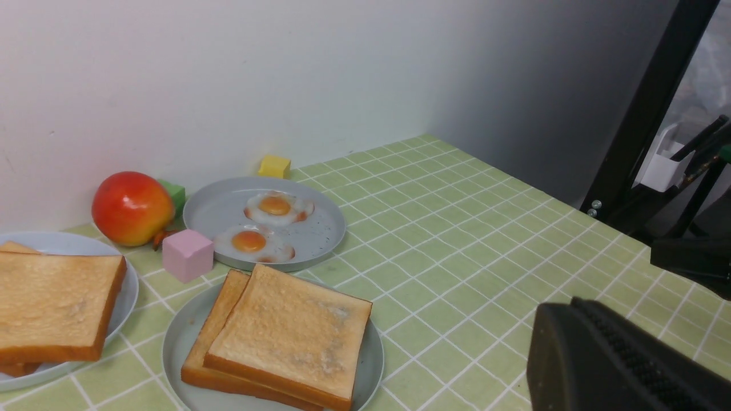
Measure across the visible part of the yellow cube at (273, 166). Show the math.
Real size ≈ 4.1 cm
Edge pixels: (260, 165), (289, 168)
Size in pixels = √((289 − 260)² + (168 − 165)²) = 29 px
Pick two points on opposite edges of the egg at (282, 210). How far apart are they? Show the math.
Real size ≈ 8.4 cm
Edge pixels: (247, 201), (307, 217)
Size in pixels = √((307 − 247)² + (217 − 201)²) = 62 px
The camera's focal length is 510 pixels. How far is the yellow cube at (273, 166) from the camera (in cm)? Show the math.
Distance = focal length × real size / size in pixels = 510 × 4.1 / 29 = 72.1 cm
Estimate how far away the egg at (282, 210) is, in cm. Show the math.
Distance = focal length × real size / size in pixels = 510 × 8.4 / 62 = 69.1 cm
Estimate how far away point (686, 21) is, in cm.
81.2
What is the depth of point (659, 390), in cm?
8.1
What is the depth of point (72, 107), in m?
0.518
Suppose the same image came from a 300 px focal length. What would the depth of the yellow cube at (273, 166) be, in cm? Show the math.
Distance = focal length × real size / size in pixels = 300 × 4.1 / 29 = 42.4 cm
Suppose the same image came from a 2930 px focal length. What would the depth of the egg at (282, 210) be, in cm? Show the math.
Distance = focal length × real size / size in pixels = 2930 × 8.4 / 62 = 397.0 cm
